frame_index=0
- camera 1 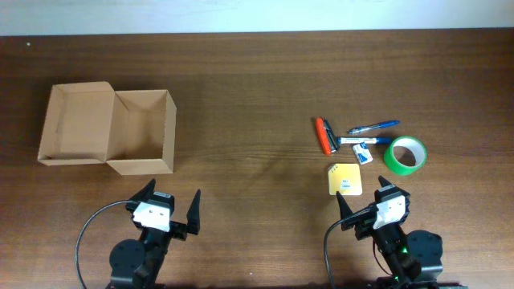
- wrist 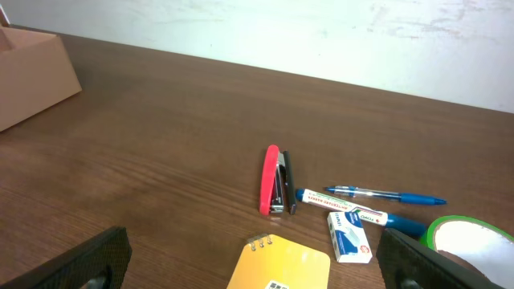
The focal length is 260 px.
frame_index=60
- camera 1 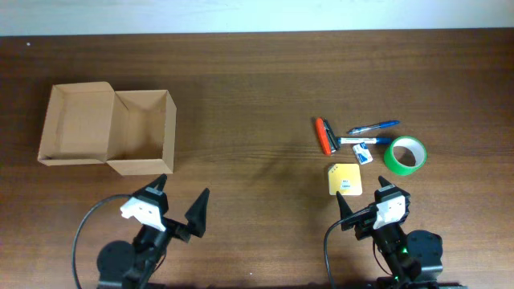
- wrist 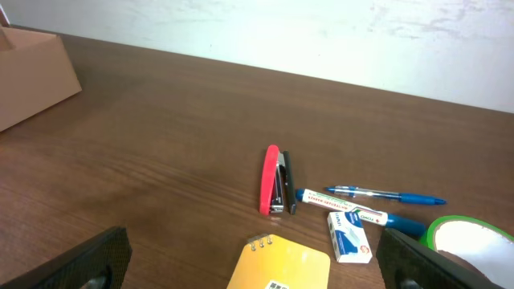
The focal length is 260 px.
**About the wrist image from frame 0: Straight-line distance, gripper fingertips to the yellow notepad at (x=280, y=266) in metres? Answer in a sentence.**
The gap between the jaw tips and the yellow notepad at (x=280, y=266) is about 0.160 meters.

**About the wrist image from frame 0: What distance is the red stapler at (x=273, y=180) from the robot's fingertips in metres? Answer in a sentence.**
The gap between the jaw tips and the red stapler at (x=273, y=180) is about 0.217 meters.

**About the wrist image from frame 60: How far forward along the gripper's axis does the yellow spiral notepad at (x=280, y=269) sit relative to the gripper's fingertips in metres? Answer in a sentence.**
The axial distance from the jaws to the yellow spiral notepad at (x=280, y=269) is 0.092 meters.

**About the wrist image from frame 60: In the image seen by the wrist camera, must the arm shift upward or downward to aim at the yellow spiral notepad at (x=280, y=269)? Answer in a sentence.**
In the camera picture, the vertical way to aim at the yellow spiral notepad at (x=280, y=269) is down.

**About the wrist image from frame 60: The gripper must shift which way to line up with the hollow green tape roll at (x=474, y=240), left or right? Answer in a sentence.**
Horizontally, the hollow green tape roll at (x=474, y=240) is offset from the gripper to the right.

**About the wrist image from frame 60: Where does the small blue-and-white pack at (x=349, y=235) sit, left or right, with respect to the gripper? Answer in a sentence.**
In the photo, the small blue-and-white pack at (x=349, y=235) is found to the right of the gripper.

